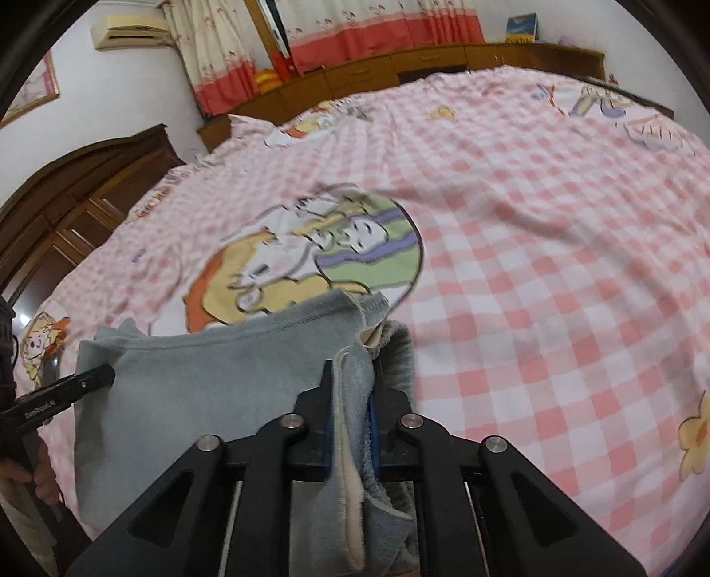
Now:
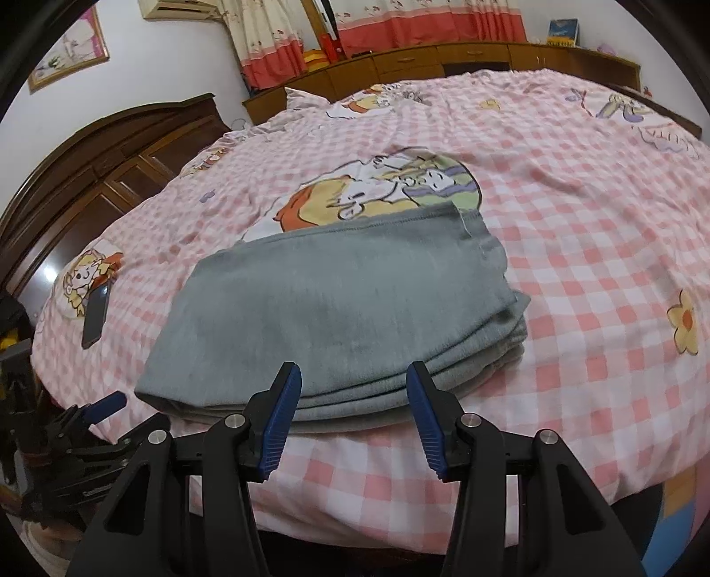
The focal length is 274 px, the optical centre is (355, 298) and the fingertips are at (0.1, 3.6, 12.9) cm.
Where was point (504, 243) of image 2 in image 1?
[449, 348]
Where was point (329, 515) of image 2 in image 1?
out of view
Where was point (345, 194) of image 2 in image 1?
[248, 267]
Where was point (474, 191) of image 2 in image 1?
[413, 248]
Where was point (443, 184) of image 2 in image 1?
[371, 241]
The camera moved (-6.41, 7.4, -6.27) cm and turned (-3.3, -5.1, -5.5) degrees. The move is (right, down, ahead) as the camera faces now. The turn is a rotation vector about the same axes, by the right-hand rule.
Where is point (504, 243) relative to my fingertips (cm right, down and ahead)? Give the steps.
Match in image 1: (449, 348)
Lens distortion: too large to triangulate
Estimated depth ≈ 20.9 cm
Right of the camera ≈ 12.9 cm
Down from the camera ≈ -4.8 cm
Offset = (right, down, depth) - fingertips = (12.9, -4.8, 20.9) - (0.1, 3.6, 12.9) = (12.8, -8.4, 8.0) cm
Between the fingers? no
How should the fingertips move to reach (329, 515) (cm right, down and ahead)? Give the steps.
Match in image 1: out of view, so can't triangulate
Estimated depth ≈ 12.4 cm
Right of the camera ≈ -1.6 cm
Down from the camera ≈ 13.0 cm
Offset = (right, down, depth) - fingertips = (-1.6, 13.0, 12.4) - (0.1, 3.6, 12.9) = (-1.7, 9.4, -0.5) cm
Between the fingers? no
